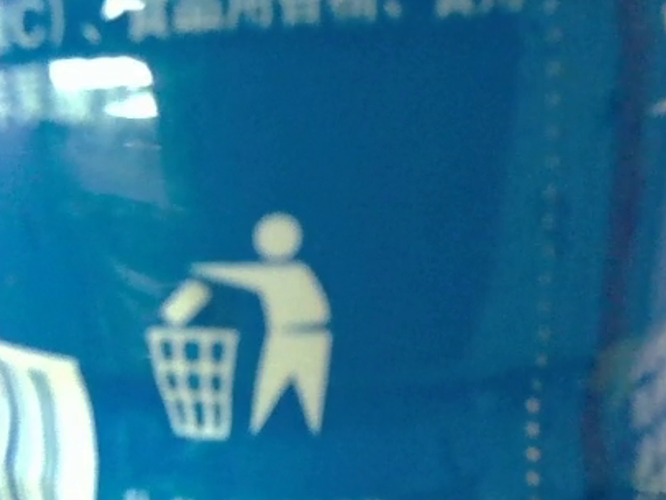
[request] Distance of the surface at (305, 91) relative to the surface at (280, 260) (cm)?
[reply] 1.2 cm.
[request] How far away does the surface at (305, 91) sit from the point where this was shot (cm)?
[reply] 4.3 cm.
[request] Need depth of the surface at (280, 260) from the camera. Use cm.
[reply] 4.5 cm.
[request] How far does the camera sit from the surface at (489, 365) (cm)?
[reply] 5.0 cm.
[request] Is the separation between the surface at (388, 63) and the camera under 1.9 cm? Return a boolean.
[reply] False
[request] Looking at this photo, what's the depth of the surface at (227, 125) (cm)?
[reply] 4.3 cm.
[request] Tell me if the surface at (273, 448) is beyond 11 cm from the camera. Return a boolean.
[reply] False
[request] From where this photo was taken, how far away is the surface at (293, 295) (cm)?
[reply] 4.5 cm.
